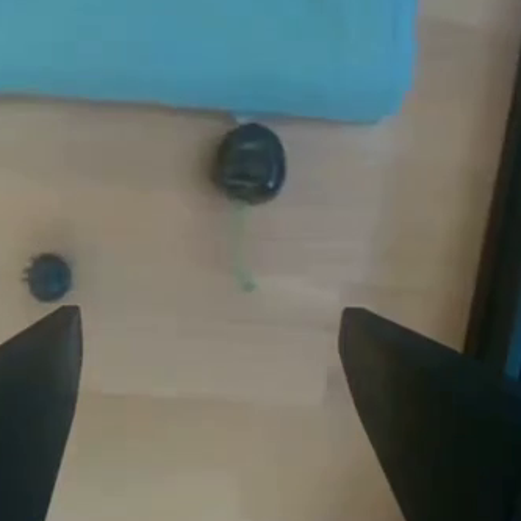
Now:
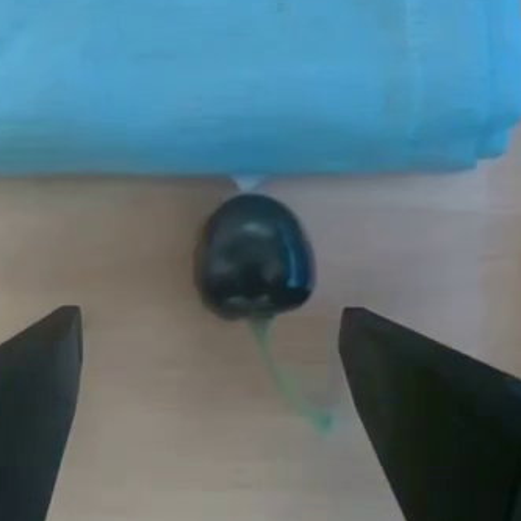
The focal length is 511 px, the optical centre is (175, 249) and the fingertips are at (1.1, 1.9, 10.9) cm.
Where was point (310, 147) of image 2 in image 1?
[287, 98]
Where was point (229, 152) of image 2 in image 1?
[234, 96]
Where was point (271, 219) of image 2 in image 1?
[263, 141]
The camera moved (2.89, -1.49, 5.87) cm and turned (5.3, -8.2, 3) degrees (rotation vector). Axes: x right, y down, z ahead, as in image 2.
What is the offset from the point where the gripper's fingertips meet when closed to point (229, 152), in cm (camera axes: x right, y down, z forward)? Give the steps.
Match in image 1: (234, 96)
Lens distortion: small
With the camera's turn undone = (234, 96) rotated by (-5.3, 8.2, -3) degrees = (301, 138)
Shift in x = 301 - 229 = 72 px
Pixels from centre = 301 - 175 = 126 px
Depth = (focal length * move right - pixels from centre * move ahead) / shift = (511 * 2.89 - 126 * 5.87) / 72 = (1476.79 - 739.62) / 72 = 737.17 / 72 = 10.2 cm
Right of the camera = (x - centre x) * depth / focal length = (229 - 175) * 10.2 / 511 = 1.1 cm
Down from the camera = (y - centre y) * depth / focal length = (152 - 249) * 10.2 / 511 = -1.9 cm
Offset = (right, down, depth) - fingertips = (1.1, -1.9, 10.2) - (1.1, 1.9, 10.9) = (0.0, -3.8, -0.7) cm
Would closing now pinch that exact spot? no
